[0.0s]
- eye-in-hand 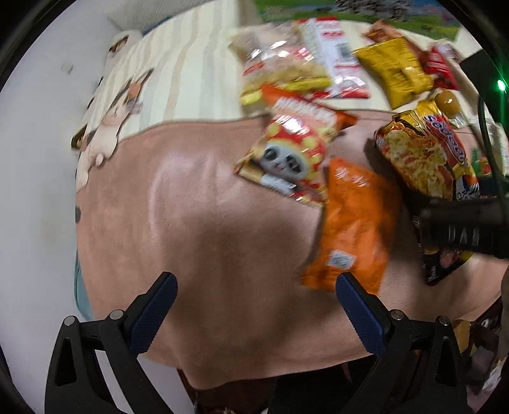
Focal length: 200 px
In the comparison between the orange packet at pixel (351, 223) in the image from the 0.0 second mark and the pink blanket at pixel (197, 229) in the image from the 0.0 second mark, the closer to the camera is the orange packet.
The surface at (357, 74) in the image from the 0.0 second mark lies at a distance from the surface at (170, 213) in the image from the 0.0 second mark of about 27.0 centimetres.
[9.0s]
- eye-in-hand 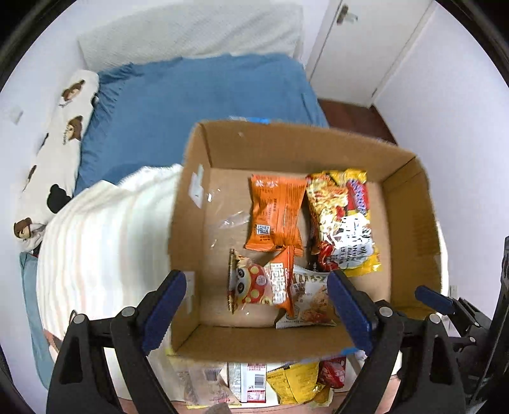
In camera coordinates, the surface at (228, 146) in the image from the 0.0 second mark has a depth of 19.6 centimetres.
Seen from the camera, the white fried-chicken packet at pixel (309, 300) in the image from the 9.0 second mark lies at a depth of 20.6 centimetres.
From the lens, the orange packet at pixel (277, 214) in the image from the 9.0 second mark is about 23.8 centimetres away.
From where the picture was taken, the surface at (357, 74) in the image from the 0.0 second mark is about 16.0 centimetres away.
